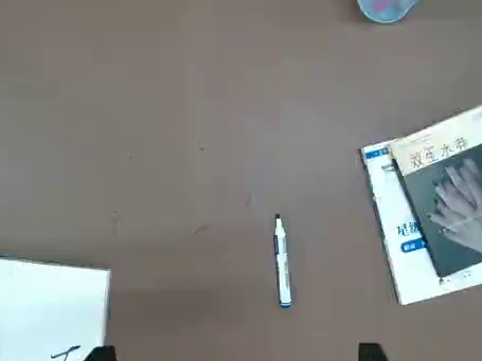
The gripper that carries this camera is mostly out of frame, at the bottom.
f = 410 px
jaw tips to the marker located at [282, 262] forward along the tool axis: 43 cm
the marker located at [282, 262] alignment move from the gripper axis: Right by 3 cm and down by 8 cm
